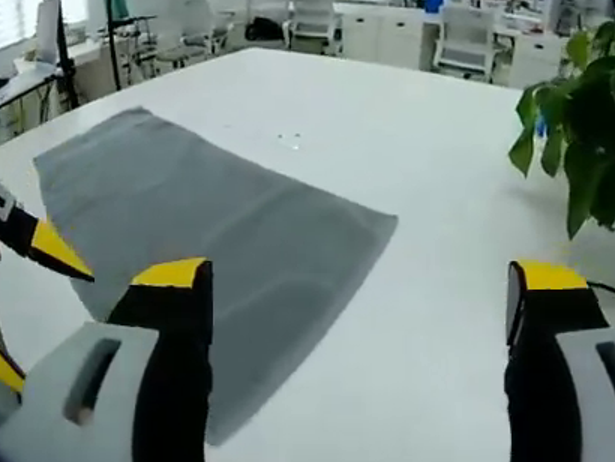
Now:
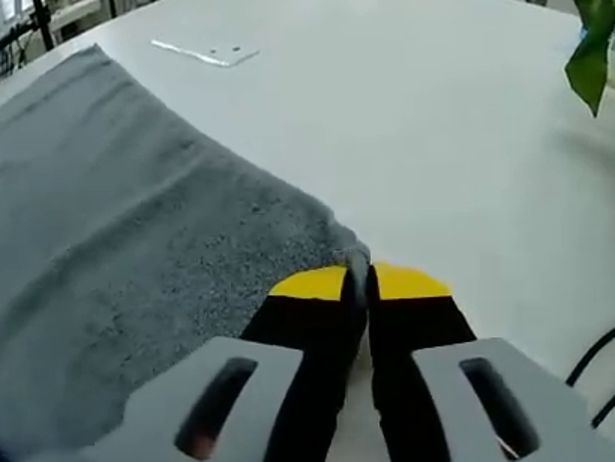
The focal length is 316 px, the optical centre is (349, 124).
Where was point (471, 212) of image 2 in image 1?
[459, 228]
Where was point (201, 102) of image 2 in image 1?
[289, 175]
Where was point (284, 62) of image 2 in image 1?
[333, 147]
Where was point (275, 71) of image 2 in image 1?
[330, 154]
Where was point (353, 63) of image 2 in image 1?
[379, 149]
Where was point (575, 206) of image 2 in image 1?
[511, 224]
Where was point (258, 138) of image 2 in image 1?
[341, 199]
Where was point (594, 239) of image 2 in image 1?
[521, 238]
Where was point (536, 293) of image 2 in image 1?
[493, 259]
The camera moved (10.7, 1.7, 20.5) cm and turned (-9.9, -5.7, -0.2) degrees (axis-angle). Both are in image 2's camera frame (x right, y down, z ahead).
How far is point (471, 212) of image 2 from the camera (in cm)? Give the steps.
Match in image 1: (459, 228)
Lens distortion: too large to triangulate
Depth ≈ 18.0 cm
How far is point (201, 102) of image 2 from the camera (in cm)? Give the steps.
Match in image 1: (289, 175)
Lens distortion: too large to triangulate
Depth ≈ 30.1 cm
